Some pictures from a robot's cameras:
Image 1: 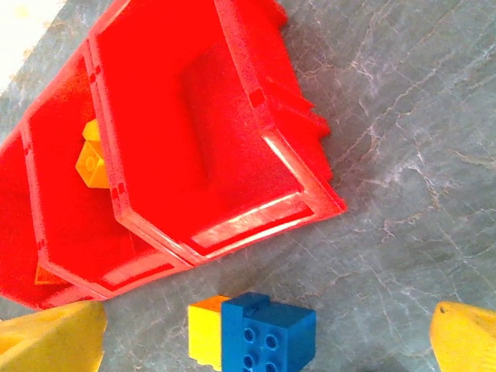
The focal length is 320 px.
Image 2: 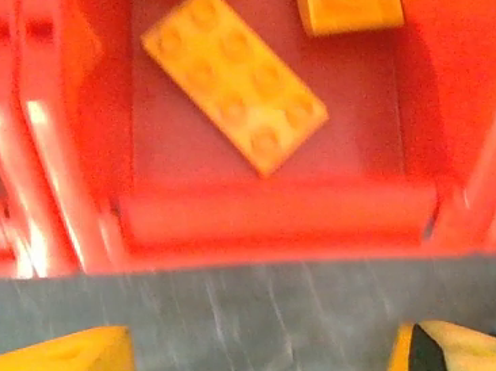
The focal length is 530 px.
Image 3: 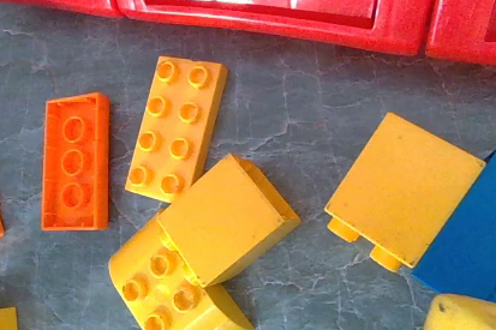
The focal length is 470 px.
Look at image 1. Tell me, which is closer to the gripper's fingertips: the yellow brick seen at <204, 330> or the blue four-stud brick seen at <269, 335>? the blue four-stud brick
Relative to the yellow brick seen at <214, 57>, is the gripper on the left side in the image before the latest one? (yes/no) no
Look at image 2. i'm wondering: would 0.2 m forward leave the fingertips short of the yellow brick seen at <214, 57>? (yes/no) no
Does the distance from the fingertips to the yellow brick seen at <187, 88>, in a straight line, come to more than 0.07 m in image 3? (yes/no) yes
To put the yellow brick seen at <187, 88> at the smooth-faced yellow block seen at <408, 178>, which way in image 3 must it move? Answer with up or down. down
